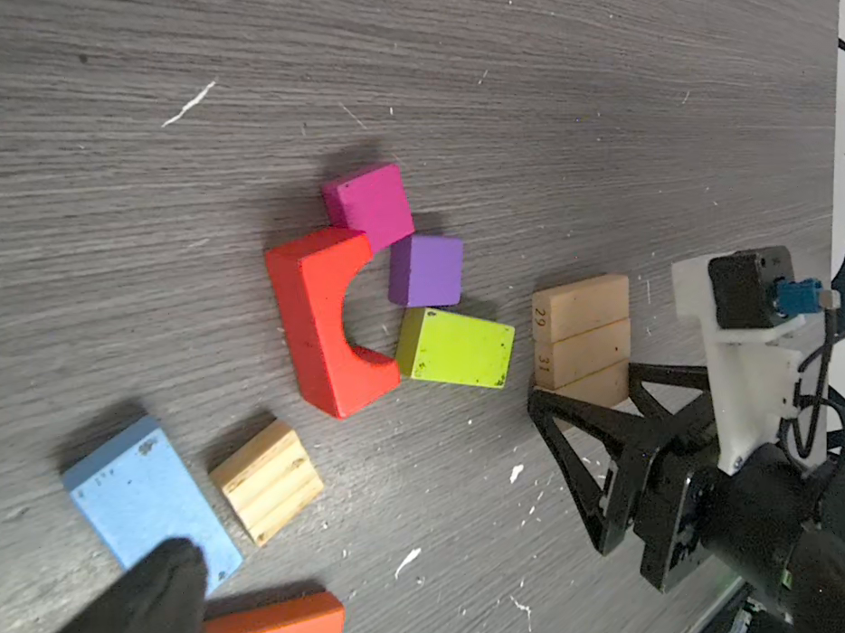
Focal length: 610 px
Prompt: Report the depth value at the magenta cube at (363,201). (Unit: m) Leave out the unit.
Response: 0.245

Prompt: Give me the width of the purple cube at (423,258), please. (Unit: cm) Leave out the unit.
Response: 3.3

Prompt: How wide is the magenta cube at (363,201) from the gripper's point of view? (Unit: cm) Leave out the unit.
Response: 3.3

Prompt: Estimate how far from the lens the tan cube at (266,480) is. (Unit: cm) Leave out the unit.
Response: 22.3

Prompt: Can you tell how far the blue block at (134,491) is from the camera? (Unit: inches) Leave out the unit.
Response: 7.6

